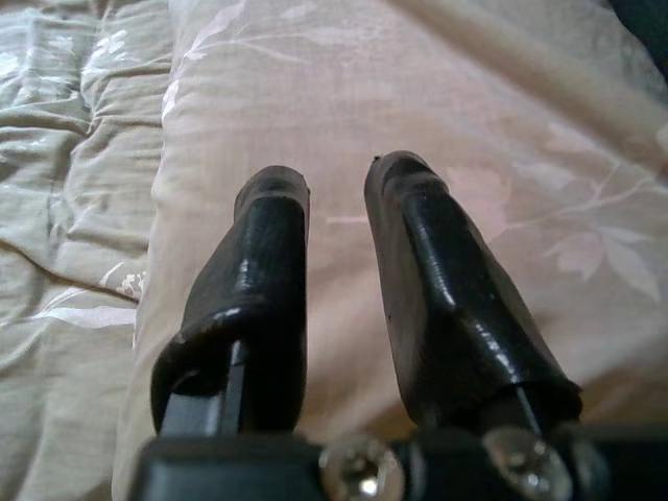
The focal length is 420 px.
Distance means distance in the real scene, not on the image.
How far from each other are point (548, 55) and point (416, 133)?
113 millimetres

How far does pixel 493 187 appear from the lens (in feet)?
0.74

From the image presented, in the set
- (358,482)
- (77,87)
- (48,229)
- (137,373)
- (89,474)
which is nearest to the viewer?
(358,482)

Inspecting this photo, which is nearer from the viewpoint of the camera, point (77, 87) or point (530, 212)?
point (530, 212)

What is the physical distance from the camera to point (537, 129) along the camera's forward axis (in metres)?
0.24

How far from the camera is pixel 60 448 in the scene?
281mm

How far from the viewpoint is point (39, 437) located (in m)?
0.28

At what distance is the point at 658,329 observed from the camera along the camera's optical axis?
187 mm

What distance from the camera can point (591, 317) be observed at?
0.19 meters

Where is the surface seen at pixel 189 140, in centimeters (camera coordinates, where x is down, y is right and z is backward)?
(-6.5, -8.7, -25.6)

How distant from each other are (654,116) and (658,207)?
6.6 centimetres

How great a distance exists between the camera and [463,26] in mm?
293

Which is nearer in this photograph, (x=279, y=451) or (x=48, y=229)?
(x=279, y=451)

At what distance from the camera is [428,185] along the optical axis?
7.5 centimetres

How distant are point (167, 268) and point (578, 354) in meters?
0.20

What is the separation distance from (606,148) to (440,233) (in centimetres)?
22.6

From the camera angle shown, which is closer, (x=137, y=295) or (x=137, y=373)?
(x=137, y=373)

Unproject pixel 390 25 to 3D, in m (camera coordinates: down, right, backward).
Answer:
(-0.159, 0.042, -0.298)

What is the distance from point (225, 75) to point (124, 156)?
18.8 centimetres

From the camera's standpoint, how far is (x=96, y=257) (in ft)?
1.15

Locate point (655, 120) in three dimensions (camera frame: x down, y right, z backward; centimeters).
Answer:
(-7.4, 18.9, -24.3)

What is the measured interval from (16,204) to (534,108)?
1.439 ft

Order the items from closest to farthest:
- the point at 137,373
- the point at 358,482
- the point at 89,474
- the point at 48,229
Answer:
the point at 358,482, the point at 137,373, the point at 89,474, the point at 48,229
